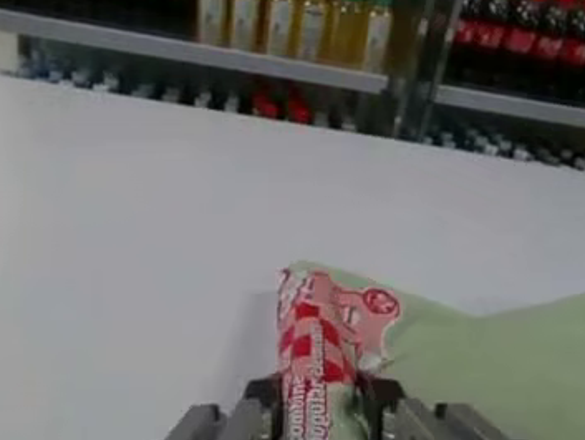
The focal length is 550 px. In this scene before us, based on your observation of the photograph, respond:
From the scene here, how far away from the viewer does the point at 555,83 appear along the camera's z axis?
51.89 inches

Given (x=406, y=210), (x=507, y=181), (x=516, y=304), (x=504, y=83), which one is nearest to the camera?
(x=516, y=304)

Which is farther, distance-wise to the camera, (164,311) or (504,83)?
(504,83)

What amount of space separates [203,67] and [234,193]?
1112 millimetres

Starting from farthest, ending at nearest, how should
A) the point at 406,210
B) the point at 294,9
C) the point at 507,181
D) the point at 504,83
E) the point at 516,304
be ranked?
1. the point at 504,83
2. the point at 294,9
3. the point at 507,181
4. the point at 406,210
5. the point at 516,304

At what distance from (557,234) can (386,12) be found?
34.77 inches

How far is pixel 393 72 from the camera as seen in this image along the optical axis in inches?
48.21

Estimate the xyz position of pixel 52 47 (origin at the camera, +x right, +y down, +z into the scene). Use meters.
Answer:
(-0.611, -0.435, 1.414)

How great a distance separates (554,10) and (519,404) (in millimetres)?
1221

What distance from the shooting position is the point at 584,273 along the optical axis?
396mm

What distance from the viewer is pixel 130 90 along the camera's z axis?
1.336m

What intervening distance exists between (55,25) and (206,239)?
39.27 inches

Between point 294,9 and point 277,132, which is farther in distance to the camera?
point 294,9

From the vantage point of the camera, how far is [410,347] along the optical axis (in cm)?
28.0

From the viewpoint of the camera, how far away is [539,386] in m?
0.269

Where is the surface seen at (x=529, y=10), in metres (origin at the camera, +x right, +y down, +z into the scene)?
(0.523, -0.458, 1.241)

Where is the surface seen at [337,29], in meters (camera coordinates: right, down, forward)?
(0.097, -0.410, 1.219)

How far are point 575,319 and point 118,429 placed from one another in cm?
26.7

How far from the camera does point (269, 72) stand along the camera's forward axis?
48.02 inches

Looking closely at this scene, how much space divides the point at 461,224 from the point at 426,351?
176 mm

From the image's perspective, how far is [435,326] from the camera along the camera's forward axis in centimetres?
29.7

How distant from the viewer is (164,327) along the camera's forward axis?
0.262m

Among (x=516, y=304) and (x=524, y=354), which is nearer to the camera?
(x=524, y=354)
